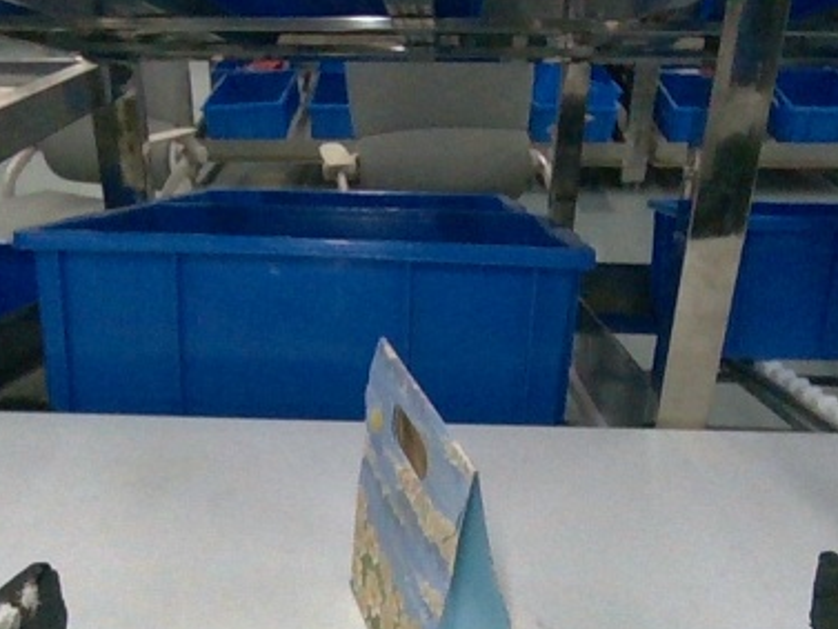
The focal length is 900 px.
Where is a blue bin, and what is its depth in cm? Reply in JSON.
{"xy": [207, 307], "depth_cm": 72.7}
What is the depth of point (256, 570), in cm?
52.6
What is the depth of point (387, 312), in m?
0.718
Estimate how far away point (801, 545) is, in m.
0.549
